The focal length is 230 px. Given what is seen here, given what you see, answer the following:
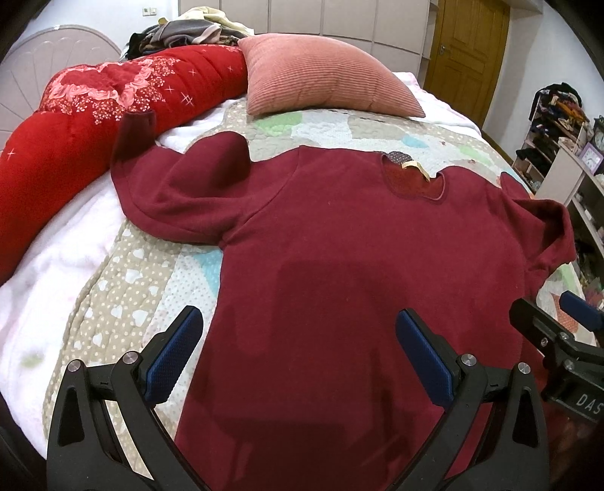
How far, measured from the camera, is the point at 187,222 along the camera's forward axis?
7.39 inches

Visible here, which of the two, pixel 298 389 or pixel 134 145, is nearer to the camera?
pixel 298 389

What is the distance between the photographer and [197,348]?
142 millimetres

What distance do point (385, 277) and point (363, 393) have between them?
8.8 cm

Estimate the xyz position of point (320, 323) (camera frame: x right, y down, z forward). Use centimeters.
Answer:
(1.4, 5.0, 14.7)

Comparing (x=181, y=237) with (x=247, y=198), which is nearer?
(x=181, y=237)

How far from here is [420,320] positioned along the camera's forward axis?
9.3 centimetres

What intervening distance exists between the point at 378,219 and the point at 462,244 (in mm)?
97

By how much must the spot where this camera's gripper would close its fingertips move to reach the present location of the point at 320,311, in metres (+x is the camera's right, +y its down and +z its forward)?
(0.015, 0.008, 0.023)

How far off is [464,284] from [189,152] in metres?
0.292

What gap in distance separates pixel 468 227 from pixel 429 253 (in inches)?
3.59

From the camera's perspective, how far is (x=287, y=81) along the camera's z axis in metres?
0.349

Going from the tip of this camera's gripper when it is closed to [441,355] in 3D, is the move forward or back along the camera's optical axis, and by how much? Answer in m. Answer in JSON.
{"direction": "back", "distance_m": 0.062}

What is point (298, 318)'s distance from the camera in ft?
0.490

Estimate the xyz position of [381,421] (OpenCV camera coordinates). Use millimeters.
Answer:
(50, 105, 105)

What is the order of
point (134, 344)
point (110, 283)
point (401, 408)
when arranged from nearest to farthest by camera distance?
point (401, 408) < point (134, 344) < point (110, 283)

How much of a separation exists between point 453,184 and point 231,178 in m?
0.281

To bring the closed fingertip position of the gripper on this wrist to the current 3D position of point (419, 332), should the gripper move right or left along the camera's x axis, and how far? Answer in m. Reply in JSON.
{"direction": "right", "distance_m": 0.053}

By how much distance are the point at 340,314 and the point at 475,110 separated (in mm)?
3327

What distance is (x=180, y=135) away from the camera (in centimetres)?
35.7

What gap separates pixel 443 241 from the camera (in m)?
0.200

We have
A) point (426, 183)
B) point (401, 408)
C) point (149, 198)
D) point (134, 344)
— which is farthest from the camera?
point (426, 183)

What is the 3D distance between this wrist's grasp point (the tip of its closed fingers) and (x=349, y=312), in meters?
0.042

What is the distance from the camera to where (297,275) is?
0.554 ft

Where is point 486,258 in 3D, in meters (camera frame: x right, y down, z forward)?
(0.195, 0.012, 0.185)

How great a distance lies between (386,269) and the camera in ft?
0.572

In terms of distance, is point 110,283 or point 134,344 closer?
point 134,344
